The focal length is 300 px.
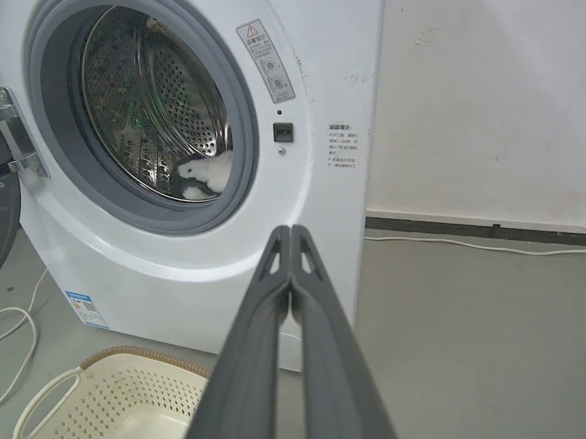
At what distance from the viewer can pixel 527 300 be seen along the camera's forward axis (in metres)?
0.711

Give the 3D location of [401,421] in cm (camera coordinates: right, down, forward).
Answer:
(18.5, 34.6, 51.1)

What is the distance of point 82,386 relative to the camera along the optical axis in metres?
0.455

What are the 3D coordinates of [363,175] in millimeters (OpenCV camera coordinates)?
(75, -48, 323)

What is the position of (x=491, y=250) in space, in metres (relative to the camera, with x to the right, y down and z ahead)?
(0.564, 0.089, 0.861)

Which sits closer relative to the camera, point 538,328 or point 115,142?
point 115,142

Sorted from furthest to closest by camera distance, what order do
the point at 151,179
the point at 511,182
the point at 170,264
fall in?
the point at 511,182
the point at 151,179
the point at 170,264

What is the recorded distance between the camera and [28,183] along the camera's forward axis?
0.462 meters

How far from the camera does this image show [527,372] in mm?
571

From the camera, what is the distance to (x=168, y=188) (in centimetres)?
56.7

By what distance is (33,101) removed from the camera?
0.392 metres

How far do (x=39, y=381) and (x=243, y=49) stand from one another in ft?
2.498

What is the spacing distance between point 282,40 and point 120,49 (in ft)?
1.242

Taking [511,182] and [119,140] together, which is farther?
[511,182]

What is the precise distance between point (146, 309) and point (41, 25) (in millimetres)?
473

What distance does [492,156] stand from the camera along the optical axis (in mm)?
790

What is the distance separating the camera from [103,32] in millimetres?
426

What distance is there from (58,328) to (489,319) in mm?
1022

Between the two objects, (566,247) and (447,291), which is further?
(566,247)

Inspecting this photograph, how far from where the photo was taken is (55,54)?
0.370 m

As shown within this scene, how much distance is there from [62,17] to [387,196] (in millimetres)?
833

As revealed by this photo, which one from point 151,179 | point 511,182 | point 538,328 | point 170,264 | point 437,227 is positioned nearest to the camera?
point 170,264

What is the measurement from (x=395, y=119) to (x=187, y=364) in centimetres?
74.7
